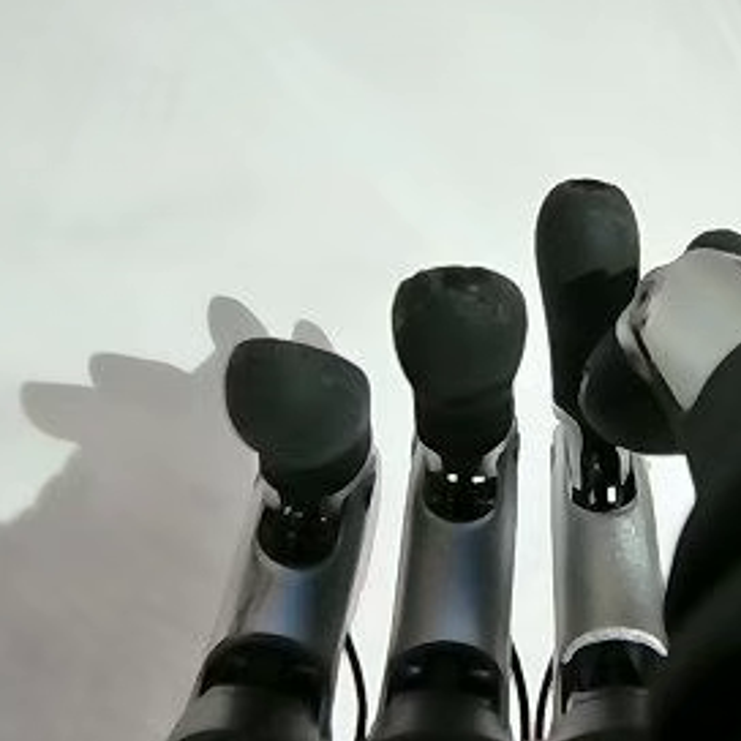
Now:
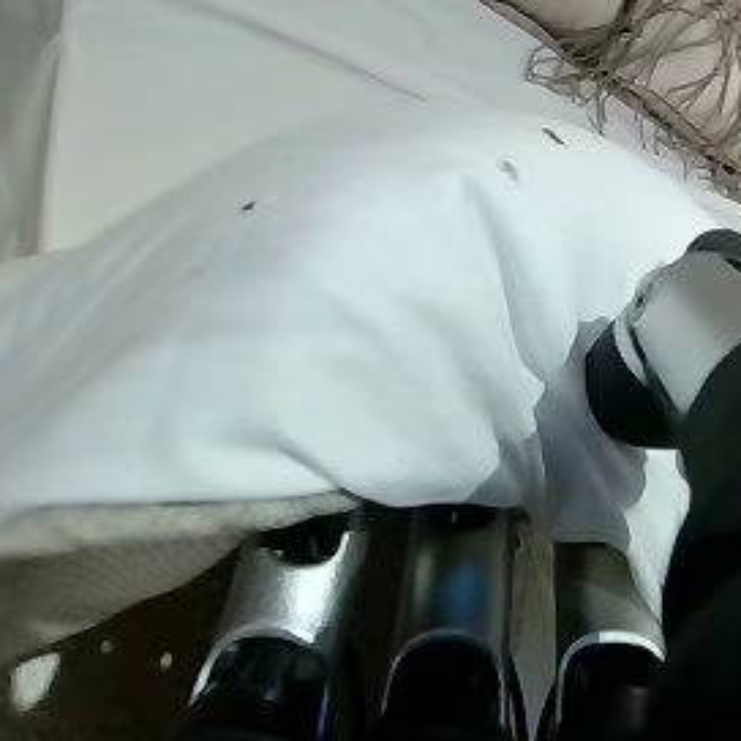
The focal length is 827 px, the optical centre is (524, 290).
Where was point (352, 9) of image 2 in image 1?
out of view
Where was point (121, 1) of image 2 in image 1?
out of view
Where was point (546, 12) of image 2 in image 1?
out of view
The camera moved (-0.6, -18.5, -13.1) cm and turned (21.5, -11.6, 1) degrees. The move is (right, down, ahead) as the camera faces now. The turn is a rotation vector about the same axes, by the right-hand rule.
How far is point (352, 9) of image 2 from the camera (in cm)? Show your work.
Same point in image 1: out of view, so can't triangulate
Estimated depth: about 76.5 cm
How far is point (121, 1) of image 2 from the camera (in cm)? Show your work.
Same point in image 1: out of view, so can't triangulate
Estimated depth: about 57.6 cm
